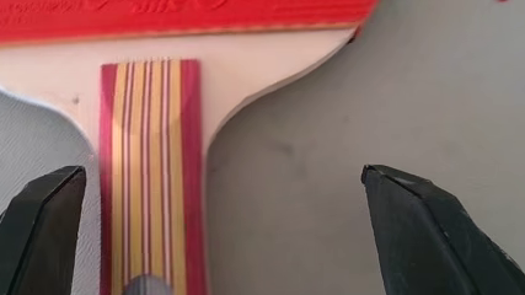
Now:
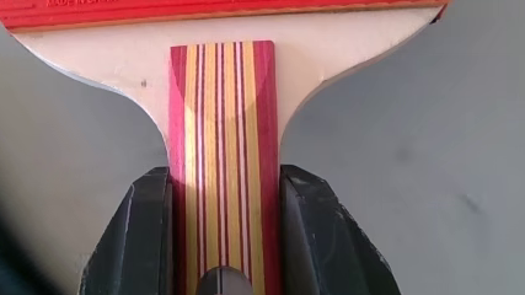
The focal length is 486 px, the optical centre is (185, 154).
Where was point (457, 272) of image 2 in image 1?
[298, 223]
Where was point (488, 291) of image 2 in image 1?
[334, 232]
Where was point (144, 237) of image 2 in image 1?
on the gripper
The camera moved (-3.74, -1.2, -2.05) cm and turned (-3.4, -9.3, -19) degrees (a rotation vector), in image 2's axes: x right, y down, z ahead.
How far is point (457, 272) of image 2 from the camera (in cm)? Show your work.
Match in image 1: (298, 223)
Lens distortion: small
Corrected for the turn = (298, 223) rotated by (3.4, 9.3, 19) degrees = (357, 244)
Parallax in x = 357 − 457 = -100 px
Pixels from centre = 357 − 185 = 172 px
Depth = (focal length × move right − pixels from centre × move ahead) / parallax = (486 × (-3.74) − 172 × (-2.05)) / (-100) = (-1817.64 − (-352.6)) / (-100) = -1465.04 / (-100) = 14.7 cm
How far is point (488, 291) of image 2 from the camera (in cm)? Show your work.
Match in image 1: (334, 232)
Lens distortion: small
Corrected for the turn = (334, 232) rotated by (3.4, 9.3, 19) degrees = (390, 267)
Parallax in x = 390 − 488 = -98 px
Pixels from centre = 390 − 185 = 205 px
Depth = (focal length × move right − pixels from centre × move ahead) / parallax = (486 × (-3.74) − 205 × (-2.05)) / (-98) = (-1817.64 − (-420.25)) / (-98) = -1397.39 / (-98) = 14.3 cm
